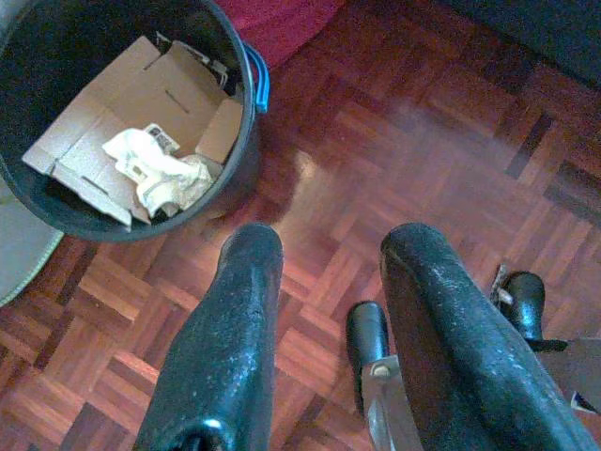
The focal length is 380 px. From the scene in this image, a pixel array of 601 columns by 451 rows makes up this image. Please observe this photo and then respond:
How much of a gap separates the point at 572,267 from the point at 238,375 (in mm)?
737

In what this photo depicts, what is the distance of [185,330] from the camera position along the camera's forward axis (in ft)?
0.210

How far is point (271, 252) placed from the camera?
90mm

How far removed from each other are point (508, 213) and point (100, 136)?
626 mm

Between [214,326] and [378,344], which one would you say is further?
[378,344]

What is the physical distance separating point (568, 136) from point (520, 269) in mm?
241

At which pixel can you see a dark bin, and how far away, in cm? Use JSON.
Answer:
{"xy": [57, 202], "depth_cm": 41.9}

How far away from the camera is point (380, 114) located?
65.0 centimetres

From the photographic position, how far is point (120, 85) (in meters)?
0.433

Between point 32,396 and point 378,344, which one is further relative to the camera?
point 32,396

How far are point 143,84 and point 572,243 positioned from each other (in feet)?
2.295

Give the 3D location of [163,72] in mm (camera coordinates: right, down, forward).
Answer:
(-165, -180, 442)

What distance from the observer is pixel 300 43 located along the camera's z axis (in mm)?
596

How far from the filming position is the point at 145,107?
1.466 feet

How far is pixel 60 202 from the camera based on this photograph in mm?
422

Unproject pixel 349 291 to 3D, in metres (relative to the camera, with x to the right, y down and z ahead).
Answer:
(0.079, 0.114, 0.639)

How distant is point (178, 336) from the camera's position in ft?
0.209

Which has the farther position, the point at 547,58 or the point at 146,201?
the point at 547,58
